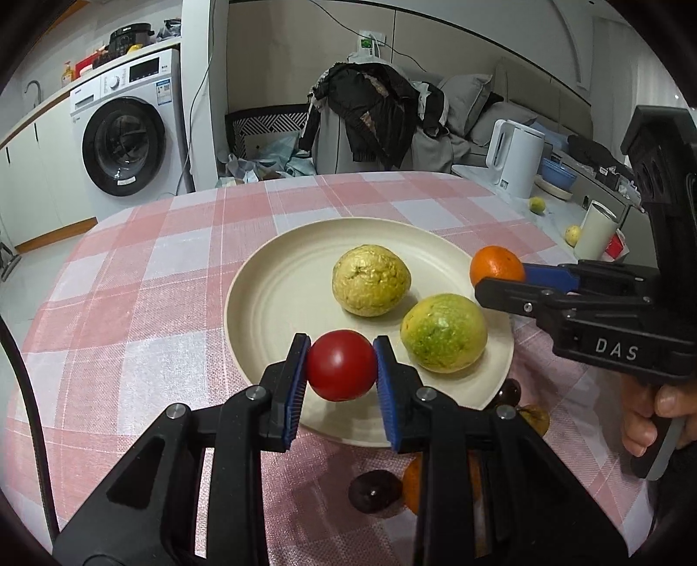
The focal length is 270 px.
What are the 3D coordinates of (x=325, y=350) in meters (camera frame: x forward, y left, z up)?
(0.105, 0.007, -0.031)

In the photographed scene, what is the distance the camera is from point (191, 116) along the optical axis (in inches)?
36.57

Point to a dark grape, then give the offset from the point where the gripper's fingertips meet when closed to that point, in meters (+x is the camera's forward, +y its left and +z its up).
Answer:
(373, 490), offset (-0.039, -0.015, -0.063)

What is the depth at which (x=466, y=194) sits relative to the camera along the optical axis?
1.270 ft

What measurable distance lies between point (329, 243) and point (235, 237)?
10.7 centimetres

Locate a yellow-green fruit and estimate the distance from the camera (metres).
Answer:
(443, 332), 0.132 metres

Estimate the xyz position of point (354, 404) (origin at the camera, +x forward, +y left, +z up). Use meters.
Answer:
(0.140, -0.007, -0.075)

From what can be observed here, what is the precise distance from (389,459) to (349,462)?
0.072ft

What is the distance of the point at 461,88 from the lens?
3.716 feet

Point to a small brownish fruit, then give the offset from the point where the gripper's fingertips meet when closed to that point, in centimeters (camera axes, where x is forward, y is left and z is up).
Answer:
(535, 419), offset (-2.3, -11.2, -5.0)

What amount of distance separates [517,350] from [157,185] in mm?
1430

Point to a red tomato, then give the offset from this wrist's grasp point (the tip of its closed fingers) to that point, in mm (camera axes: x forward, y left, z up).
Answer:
[341, 364], offset (-30, 0, -1)

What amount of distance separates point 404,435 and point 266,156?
5.723ft

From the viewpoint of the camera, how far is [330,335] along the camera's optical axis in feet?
0.366

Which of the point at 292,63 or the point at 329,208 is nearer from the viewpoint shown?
the point at 329,208

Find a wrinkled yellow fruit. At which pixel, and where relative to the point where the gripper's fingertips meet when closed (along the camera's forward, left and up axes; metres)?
(371, 280), offset (0.033, -0.018, 0.030)

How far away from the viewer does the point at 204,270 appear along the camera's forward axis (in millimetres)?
229

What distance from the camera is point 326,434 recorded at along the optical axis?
109 millimetres

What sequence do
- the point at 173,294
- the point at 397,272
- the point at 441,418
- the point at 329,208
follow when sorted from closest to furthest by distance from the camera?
the point at 441,418, the point at 397,272, the point at 173,294, the point at 329,208

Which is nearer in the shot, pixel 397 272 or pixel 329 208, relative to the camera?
pixel 397 272

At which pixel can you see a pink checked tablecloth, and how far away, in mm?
(143, 313), 183 mm

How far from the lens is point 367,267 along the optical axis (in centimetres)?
16.6

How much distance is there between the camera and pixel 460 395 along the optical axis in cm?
13.9
